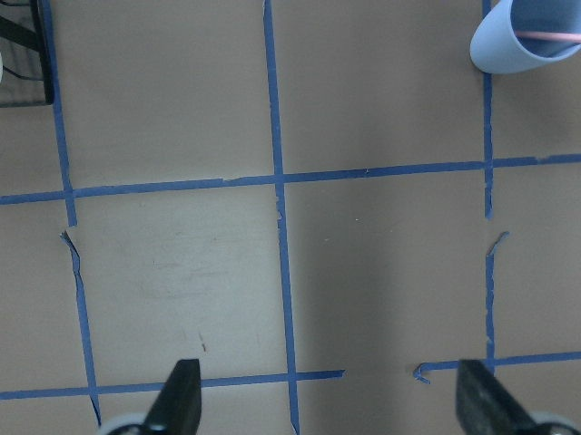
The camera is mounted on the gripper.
1. Depth of the point at (353, 151) from the viewer?
47.9 cm
2. how far away is the point at (311, 192) from the camera in this shot
48.4 cm
3. How far is the point at (84, 383) away from the point at (353, 151)?
42.4 cm
4. what is distance of the point at (516, 293) to the camera
50.0 cm
5. Let me know the depth of the point at (84, 383).
50.7 cm
6. how far apart the point at (434, 168) and the point at (568, 400)
33.6 cm
7. How far away from the viewer does the point at (568, 400) sit?
51.7 cm
8. Tell me how far into the scene the point at (362, 343) sits, measured from the camera.
50.6 cm
